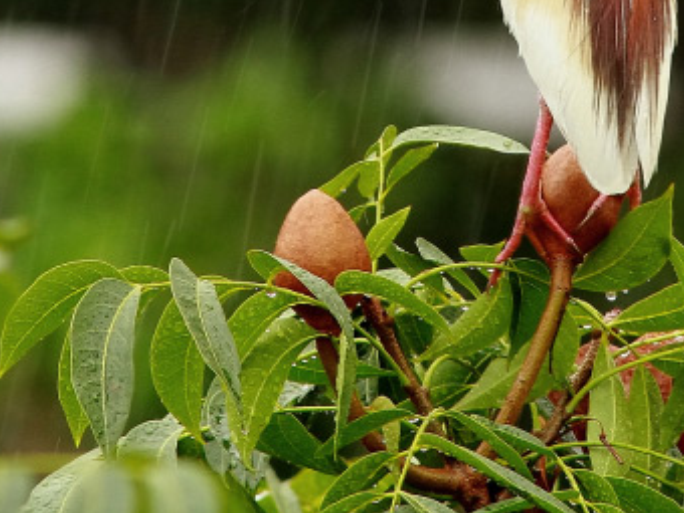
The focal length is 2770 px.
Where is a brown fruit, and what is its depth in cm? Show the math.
Location: (320, 250)
Edge pixels: (318, 190), (322, 330)
Apparent size = √((322 − 318)² + (330 − 190)²) = 140 px
Physical size ≈ 6.2 cm
Depth = focal length × physical size ÷ apparent size = 2770 × 6.2 ÷ 140 = 122.7 cm
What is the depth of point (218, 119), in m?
3.109
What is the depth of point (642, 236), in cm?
123.7
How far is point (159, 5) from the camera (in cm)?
394.7
